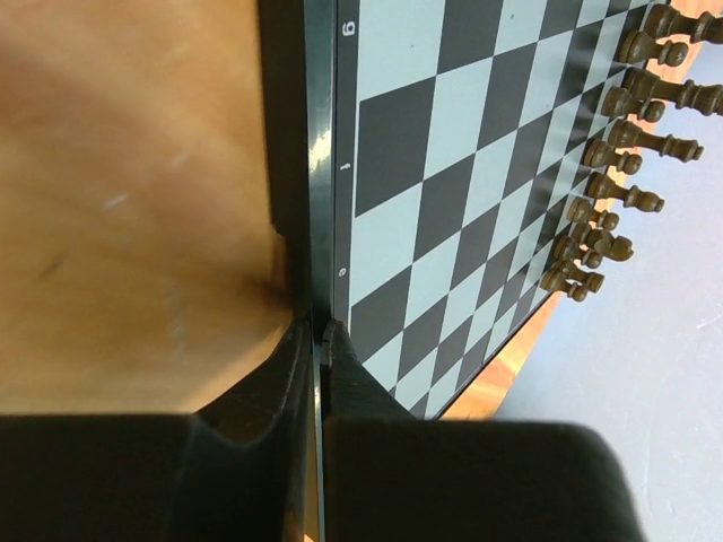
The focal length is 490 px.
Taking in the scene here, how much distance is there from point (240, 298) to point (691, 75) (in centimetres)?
62.8

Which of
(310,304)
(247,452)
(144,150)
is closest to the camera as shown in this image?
(247,452)

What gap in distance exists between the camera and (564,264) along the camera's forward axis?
35.0cm

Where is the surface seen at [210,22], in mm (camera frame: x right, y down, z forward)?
(-30, -49, 93)

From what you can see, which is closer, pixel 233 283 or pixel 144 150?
pixel 144 150

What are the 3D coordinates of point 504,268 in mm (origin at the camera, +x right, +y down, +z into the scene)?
(78, -2, 271)

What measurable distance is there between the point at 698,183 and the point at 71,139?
61.1cm

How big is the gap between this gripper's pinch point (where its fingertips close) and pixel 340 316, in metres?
0.009

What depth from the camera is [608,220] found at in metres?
0.356

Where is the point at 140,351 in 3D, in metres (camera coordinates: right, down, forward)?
(-0.053, 0.019, 0.113)

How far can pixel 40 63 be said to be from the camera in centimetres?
7.3

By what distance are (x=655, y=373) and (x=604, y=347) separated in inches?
2.02

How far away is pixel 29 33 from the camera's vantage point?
0.071 meters

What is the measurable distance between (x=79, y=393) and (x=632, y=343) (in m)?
0.543

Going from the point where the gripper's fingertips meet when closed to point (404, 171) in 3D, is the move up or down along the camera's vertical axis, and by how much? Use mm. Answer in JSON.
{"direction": "up", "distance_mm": 49}

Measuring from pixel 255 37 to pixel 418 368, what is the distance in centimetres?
16.5

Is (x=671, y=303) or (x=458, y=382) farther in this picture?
(x=671, y=303)

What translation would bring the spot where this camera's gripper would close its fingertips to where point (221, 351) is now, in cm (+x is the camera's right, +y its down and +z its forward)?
(-2.6, 0.4, -1.3)

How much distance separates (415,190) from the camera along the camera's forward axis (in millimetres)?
159

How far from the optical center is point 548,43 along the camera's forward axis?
0.193m

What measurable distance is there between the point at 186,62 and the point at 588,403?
1.776ft

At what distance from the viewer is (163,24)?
8.6 centimetres

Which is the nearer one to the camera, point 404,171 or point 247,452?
point 247,452

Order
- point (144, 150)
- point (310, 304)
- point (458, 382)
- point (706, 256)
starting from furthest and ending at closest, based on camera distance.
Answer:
point (706, 256), point (458, 382), point (310, 304), point (144, 150)

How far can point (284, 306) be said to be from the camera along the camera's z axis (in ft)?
0.490

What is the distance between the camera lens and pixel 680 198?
1.750 feet

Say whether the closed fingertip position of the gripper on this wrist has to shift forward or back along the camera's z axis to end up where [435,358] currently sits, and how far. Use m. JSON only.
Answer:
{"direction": "forward", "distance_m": 0.093}
